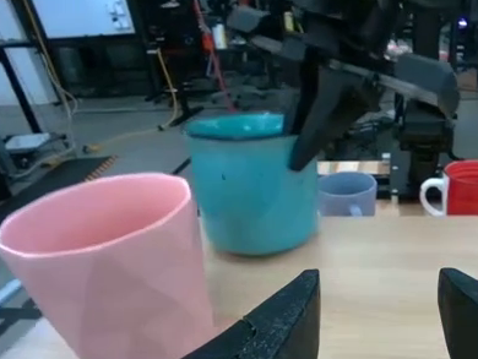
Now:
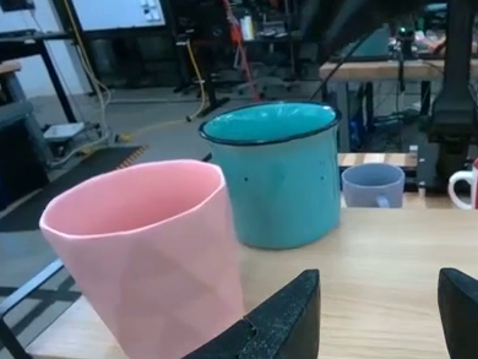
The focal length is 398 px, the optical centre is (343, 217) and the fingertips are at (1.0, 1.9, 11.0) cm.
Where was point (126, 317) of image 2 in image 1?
[90, 336]
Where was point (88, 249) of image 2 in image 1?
[48, 267]
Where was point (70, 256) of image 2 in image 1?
[28, 276]
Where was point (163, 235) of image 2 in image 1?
[128, 251]
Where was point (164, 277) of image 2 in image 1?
[130, 294]
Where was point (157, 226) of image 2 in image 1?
[121, 241]
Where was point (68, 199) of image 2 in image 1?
[26, 215]
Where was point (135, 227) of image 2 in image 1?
[99, 242]
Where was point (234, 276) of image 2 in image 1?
[203, 290]
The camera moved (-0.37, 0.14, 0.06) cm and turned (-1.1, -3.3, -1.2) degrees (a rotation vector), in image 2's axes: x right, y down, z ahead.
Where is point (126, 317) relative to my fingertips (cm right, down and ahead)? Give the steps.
In image 1: (90, 336)
Lens distortion: small
Corrected for the turn = (90, 336) rotated by (1.1, 3.3, 1.2) degrees = (120, 319)
Shift in x = 120 - 126 = -6 px, too small to triangulate
Depth by eye ~ 20.4 cm
Right of the camera = (x - centre x) * depth / focal length = (126 - 343) * 20.4 / 398 = -11.1 cm
Down from the camera = (y - centre y) * depth / focal length = (317 - 217) * 20.4 / 398 = 5.1 cm
Offset = (right, down, depth) - fingertips = (-11.1, 5.1, 20.4) - (1.0, 1.9, 11.0) = (-12.1, 3.2, 9.4) cm
Between the fingers? no
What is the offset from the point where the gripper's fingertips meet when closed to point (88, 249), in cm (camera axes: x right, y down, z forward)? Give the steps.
In image 1: (48, 267)
Lens distortion: small
Corrected for the turn = (48, 267) rotated by (1.1, 3.3, 1.2) degrees = (82, 252)
Shift in x = 82 - 88 = -6 px, too small to triangulate
Depth by eye ~ 17.6 cm
Right of the camera = (x - centre x) * depth / focal length = (88 - 343) * 17.6 / 398 = -11.3 cm
Down from the camera = (y - centre y) * depth / focal length = (249 - 217) * 17.6 / 398 = 1.4 cm
Offset = (right, down, depth) - fingertips = (-11.3, 1.4, 17.6) - (1.0, 1.9, 11.0) = (-12.3, -0.5, 6.6) cm
Between the fingers? no
